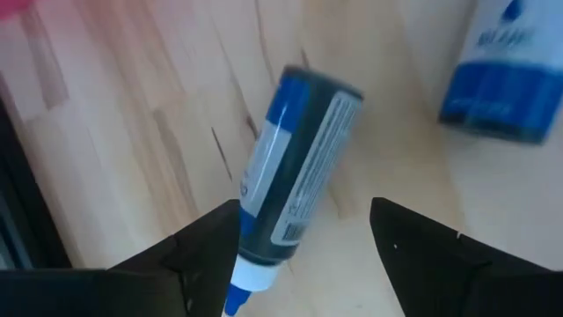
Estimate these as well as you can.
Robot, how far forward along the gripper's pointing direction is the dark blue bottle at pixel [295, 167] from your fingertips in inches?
0.2 inches.

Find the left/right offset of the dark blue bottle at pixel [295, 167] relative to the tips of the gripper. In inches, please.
Left 0.2 inches.

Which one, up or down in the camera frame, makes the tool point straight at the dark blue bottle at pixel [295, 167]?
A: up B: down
A

